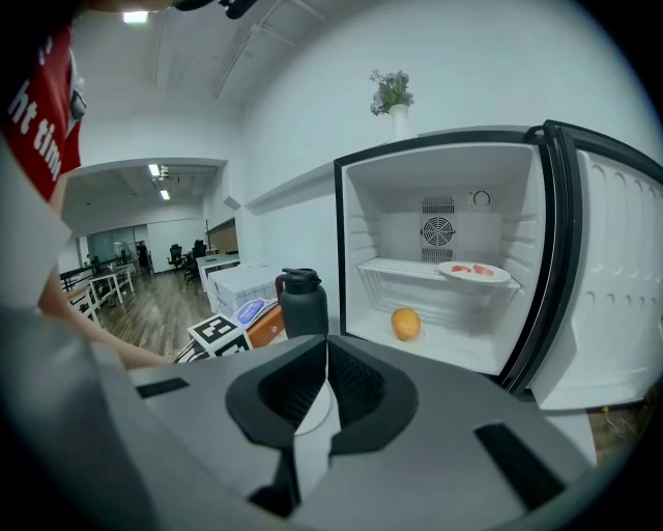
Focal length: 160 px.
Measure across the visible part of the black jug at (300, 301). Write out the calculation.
Actual size ≈ 12.1 cm
Endpoints: (281, 303), (325, 299)
Apparent size = √((325 - 281)² + (303 - 299)²) = 44 px
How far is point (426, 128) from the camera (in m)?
0.49
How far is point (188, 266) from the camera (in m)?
3.68
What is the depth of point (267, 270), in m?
1.37
